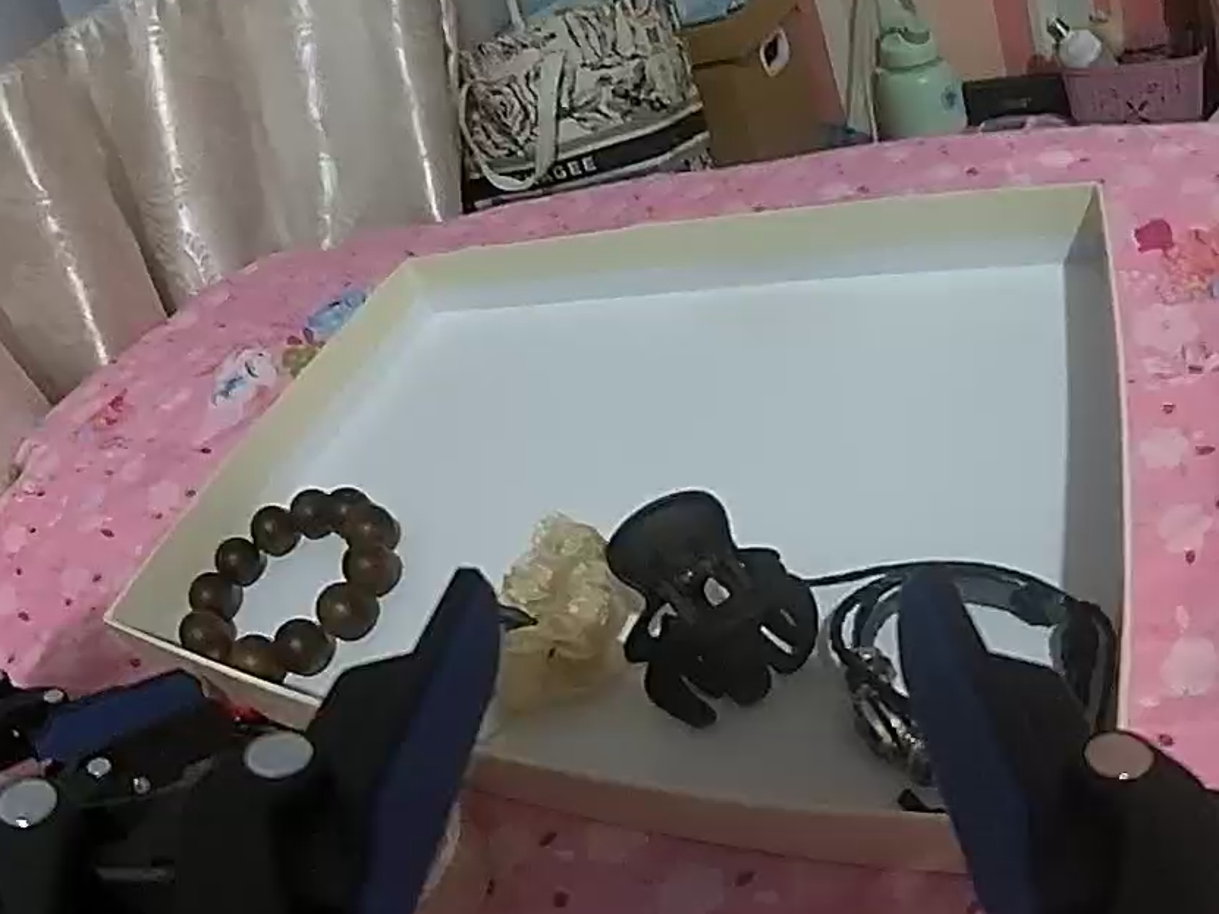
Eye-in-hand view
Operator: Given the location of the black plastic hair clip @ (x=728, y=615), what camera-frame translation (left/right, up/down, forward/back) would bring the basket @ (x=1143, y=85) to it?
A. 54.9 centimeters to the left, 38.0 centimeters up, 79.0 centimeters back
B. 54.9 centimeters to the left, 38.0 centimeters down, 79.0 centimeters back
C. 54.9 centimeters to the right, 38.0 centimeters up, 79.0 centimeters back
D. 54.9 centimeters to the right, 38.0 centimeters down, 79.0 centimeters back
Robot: B
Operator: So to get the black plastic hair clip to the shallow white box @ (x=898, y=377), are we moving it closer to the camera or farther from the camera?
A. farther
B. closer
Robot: A
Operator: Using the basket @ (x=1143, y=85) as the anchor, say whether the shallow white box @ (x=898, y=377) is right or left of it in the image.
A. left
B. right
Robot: A
